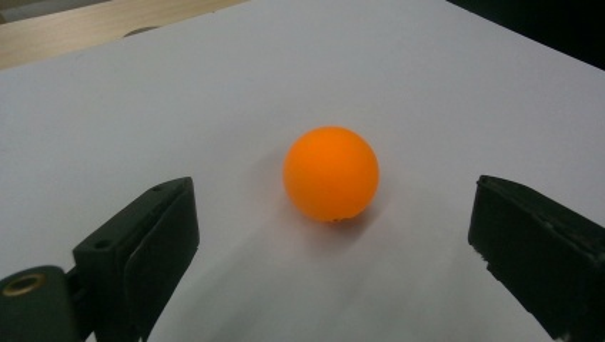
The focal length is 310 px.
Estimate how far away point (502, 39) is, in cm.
27.1
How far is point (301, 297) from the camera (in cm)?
11.9
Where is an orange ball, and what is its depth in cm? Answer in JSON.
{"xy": [331, 173], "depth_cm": 11.6}
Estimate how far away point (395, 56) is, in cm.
23.4
